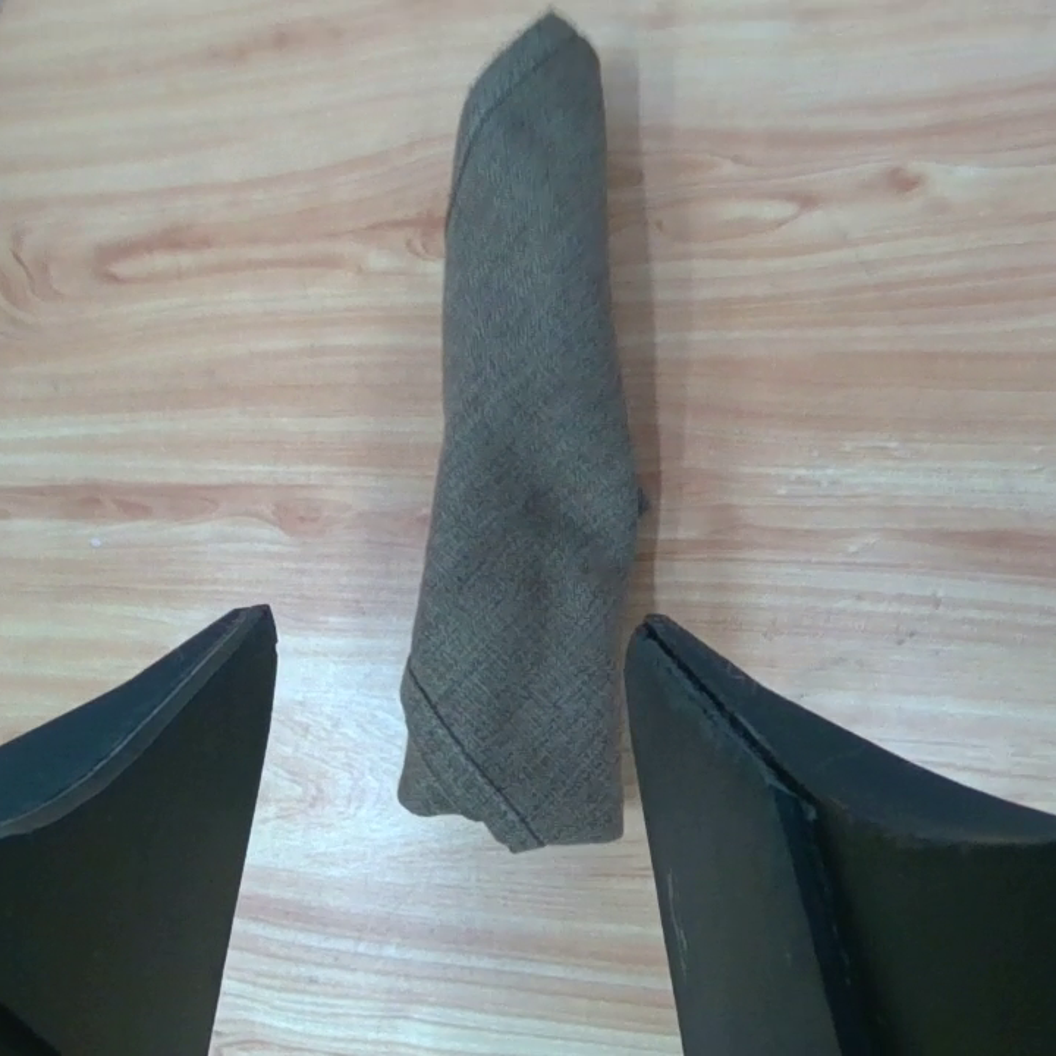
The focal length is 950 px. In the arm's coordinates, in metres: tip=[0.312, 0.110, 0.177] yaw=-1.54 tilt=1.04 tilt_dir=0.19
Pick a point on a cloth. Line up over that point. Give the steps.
Cloth: pixel (509, 679)
Where the gripper would land: (570, 643)
Error right in the image ≈ -0.016 m
Error up in the image ≈ -0.011 m
Image right, in the arm's axes = (cos(yaw), sin(yaw)) = (cos(-1.54), sin(-1.54)) = (0.031, -1.000)
Image up, in the arm's axes = (-sin(yaw), cos(yaw)) = (1.000, 0.031)
Move = error right * image right + error up * image up = -0.016 * (0.031, -1.000) + (-0.011) * (1.000, 0.031) = (-0.011, 0.016) m
Goal = tip + move = (0.312, 0.110) + (-0.011, 0.016) = (0.301, 0.126) m
Distance to move = sqrt((-0.011)^2 + 0.016^2) = 0.019 m
Lined up to begin with (within 0.02 m)? 0.019 < 0.02, so yes
